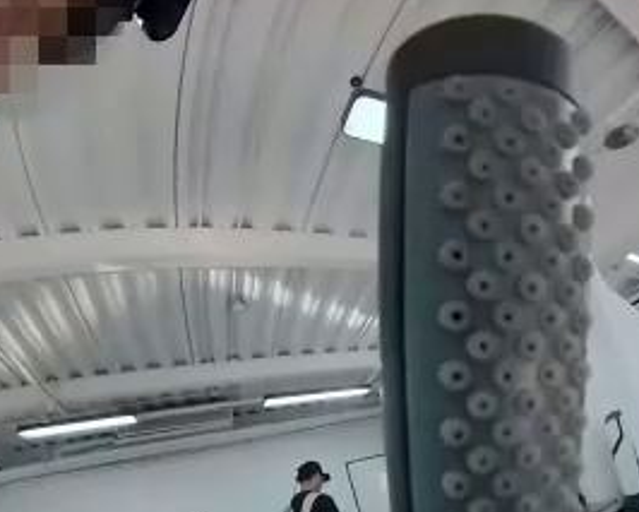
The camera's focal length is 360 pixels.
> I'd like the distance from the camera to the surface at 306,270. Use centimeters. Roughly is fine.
Roughly 273 cm.
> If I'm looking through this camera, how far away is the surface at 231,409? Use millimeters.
It's 3996 mm away.
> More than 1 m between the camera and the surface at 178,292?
Yes.
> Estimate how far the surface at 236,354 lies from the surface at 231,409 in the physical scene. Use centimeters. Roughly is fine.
Somewhere around 93 cm.
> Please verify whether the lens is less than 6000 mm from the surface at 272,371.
Yes.
